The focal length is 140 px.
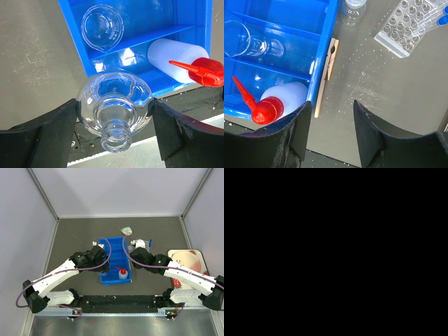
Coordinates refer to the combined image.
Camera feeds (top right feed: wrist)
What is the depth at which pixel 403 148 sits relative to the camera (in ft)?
0.159

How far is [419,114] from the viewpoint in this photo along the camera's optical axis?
0.315m

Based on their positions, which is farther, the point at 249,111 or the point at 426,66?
the point at 426,66

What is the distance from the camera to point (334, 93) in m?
0.314

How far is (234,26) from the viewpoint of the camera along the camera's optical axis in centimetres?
25.4

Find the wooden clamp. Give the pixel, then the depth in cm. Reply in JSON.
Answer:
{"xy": [327, 69], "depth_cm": 29.8}

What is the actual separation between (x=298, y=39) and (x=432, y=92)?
0.324 meters

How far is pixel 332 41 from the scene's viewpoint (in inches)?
11.40

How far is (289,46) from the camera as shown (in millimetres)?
301

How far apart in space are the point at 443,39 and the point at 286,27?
0.332m

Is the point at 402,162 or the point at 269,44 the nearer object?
the point at 402,162

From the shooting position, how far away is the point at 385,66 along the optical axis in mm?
306

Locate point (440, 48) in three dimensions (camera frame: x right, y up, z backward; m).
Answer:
(0.232, 0.080, -0.300)

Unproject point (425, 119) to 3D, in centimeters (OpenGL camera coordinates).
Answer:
(20.8, -8.0, -31.6)

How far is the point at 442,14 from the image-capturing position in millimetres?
226

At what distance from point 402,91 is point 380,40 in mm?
125

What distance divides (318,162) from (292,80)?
20.5cm

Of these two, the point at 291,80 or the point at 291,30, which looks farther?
the point at 291,80
